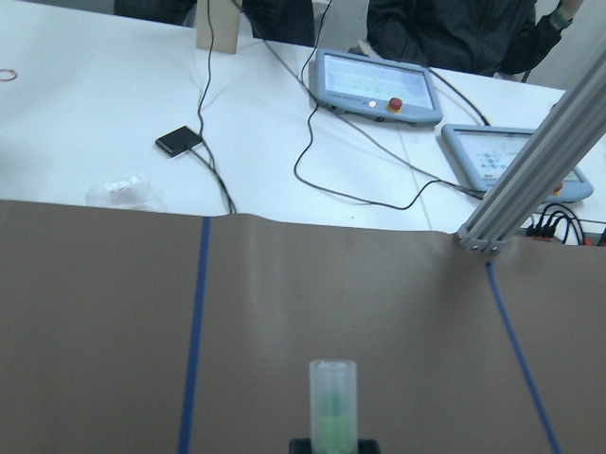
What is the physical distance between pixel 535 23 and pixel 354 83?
3.067 ft

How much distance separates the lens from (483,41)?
1.44 meters

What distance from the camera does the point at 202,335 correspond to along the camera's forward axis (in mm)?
462

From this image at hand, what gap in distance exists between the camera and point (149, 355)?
438 mm

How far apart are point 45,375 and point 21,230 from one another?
0.587 feet

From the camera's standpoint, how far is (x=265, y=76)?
973 millimetres

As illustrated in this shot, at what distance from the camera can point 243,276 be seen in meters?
0.52

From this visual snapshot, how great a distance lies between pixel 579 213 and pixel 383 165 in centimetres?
41.3

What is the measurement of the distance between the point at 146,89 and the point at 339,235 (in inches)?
20.90

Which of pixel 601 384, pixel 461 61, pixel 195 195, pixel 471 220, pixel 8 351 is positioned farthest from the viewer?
pixel 461 61

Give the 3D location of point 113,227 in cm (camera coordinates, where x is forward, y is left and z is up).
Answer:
(52.1, 22.5, 0.2)

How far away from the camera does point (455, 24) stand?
4.584 feet

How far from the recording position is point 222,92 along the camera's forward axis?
2.974 ft

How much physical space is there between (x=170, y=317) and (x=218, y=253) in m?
0.10

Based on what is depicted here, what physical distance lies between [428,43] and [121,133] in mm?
1068

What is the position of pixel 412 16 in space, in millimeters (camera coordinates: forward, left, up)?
(1422, -354, 689)

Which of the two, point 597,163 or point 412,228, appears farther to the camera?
point 597,163

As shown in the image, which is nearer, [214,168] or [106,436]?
[106,436]

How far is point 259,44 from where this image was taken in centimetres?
104.4

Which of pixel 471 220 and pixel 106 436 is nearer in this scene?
pixel 106 436

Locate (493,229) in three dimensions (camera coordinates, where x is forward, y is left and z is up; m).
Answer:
(0.620, -0.269, -0.001)

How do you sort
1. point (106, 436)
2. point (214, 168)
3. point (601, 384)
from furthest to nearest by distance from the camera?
point (214, 168) > point (601, 384) > point (106, 436)

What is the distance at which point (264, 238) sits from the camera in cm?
55.5
